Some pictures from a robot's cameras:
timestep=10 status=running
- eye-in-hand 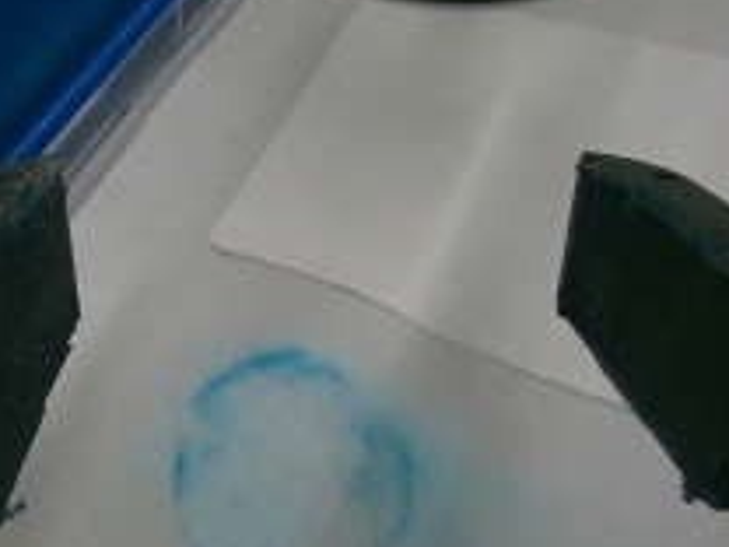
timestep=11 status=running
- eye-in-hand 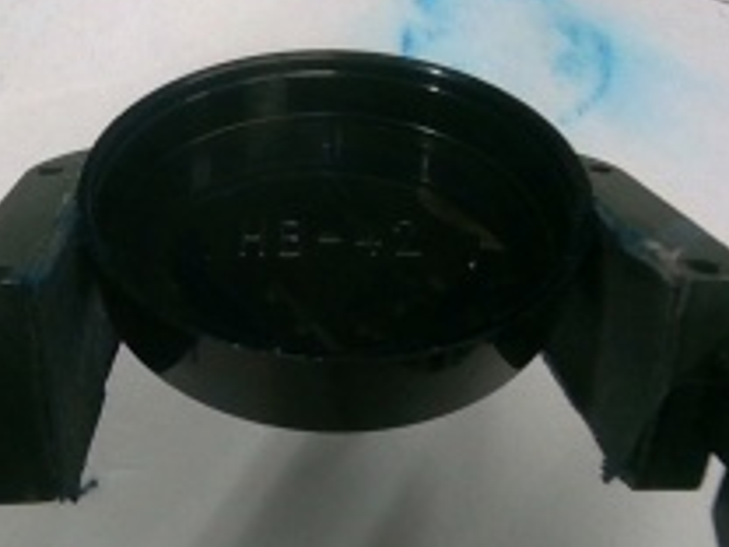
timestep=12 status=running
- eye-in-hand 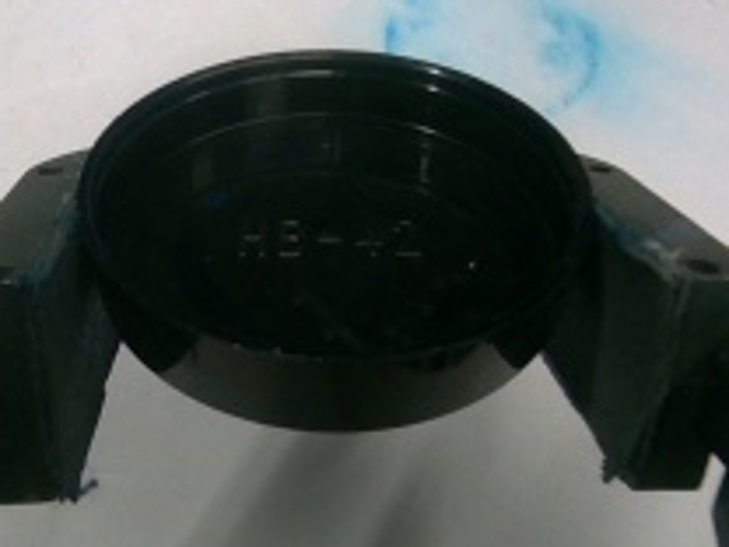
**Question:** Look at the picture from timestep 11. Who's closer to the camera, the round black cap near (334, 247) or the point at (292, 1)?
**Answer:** The round black cap near (334, 247), I think.

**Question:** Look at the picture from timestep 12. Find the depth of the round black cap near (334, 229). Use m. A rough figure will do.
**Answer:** About 0.10m from the camera.

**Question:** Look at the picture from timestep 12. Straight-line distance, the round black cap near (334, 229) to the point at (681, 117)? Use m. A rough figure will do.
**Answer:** About 0.09m apart.

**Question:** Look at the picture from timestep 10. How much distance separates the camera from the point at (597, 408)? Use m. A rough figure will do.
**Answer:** The camera is 0.15m from the point at (597, 408).

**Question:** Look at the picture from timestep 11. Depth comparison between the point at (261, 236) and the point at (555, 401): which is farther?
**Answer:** The point at (555, 401) is the farther one.

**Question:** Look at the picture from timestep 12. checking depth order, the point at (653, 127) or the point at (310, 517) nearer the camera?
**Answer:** That's the point at (310, 517).

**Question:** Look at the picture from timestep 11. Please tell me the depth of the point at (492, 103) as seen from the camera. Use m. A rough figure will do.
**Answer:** Roughly 0.11m from the viewpoint.

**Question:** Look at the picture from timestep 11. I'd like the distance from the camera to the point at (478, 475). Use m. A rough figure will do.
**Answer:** Approximately 0.13m.

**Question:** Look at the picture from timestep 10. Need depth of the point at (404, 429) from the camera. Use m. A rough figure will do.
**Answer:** The camera is 0.15m from the point at (404, 429).

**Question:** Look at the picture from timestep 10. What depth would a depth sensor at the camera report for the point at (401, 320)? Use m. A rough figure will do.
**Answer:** 0.16m from the camera.

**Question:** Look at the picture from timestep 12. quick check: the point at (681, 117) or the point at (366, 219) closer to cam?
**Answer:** The point at (366, 219) is closer.

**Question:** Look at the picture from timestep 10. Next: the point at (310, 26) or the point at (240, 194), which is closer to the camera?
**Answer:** The point at (240, 194).

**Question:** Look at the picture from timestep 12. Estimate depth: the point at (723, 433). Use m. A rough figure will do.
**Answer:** 0.08m from the camera.

